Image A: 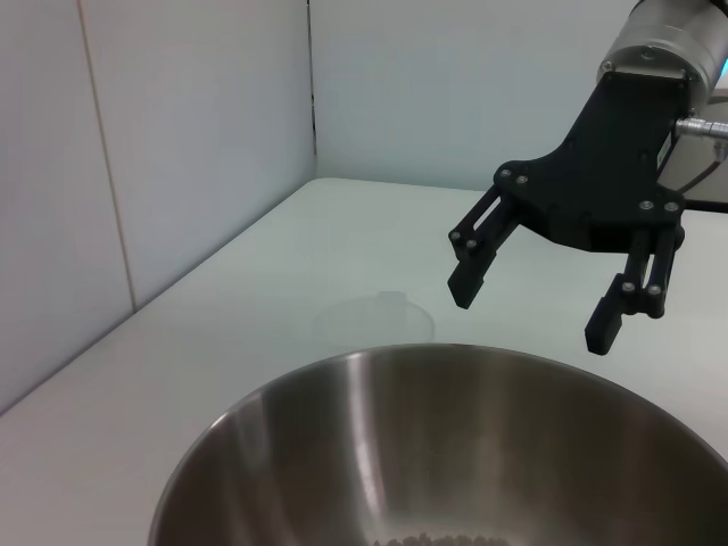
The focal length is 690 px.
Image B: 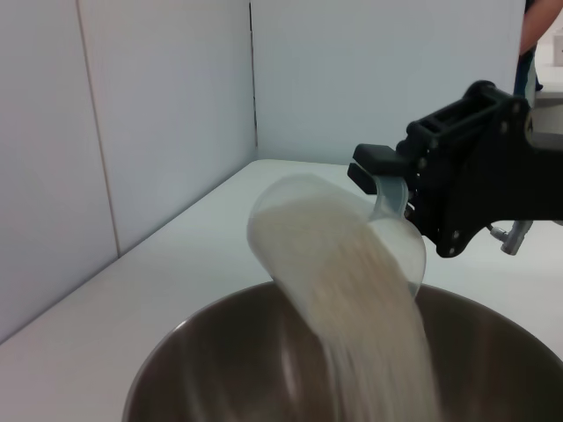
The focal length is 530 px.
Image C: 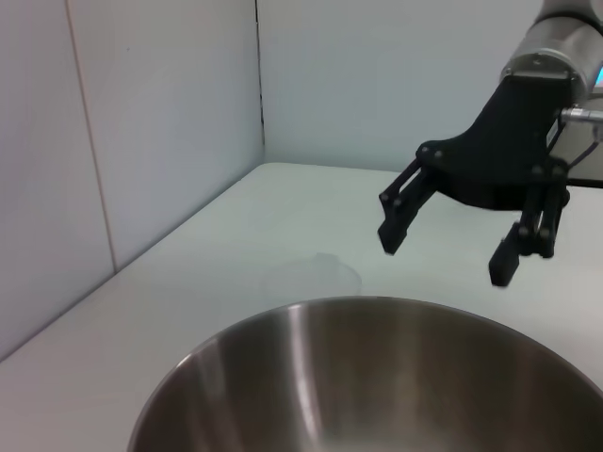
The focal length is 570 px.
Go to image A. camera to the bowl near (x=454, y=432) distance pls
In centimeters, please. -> 34 cm
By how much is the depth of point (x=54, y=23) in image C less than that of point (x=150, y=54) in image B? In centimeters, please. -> 13 cm
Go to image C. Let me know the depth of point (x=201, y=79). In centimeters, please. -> 66 cm
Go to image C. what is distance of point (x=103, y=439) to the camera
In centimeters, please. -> 37 cm
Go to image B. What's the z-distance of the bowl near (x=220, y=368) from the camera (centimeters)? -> 32 cm
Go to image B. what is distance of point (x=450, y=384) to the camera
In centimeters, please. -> 32 cm
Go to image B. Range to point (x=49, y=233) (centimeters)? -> 47 cm
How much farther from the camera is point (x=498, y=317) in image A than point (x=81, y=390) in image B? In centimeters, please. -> 15 cm
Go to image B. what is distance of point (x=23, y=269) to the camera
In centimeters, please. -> 45 cm
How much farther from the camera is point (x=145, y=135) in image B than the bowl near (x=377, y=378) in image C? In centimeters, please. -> 25 cm
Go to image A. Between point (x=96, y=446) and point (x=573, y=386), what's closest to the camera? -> point (x=573, y=386)
